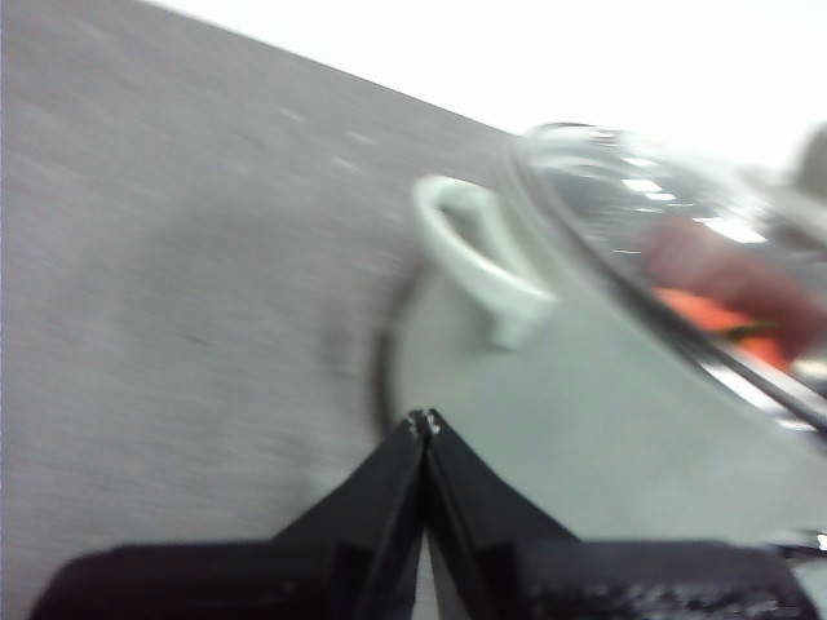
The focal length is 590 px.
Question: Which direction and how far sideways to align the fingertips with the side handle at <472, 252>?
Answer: right: 1.6 cm

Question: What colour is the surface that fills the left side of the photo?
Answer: Grey

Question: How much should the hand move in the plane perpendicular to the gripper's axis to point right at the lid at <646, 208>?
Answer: right: 13.2 cm, up: 0.7 cm

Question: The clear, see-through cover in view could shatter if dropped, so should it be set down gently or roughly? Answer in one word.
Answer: Gently

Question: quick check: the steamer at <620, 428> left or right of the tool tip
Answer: right

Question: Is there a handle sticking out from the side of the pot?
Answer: Yes, the pot has a handle on its side.

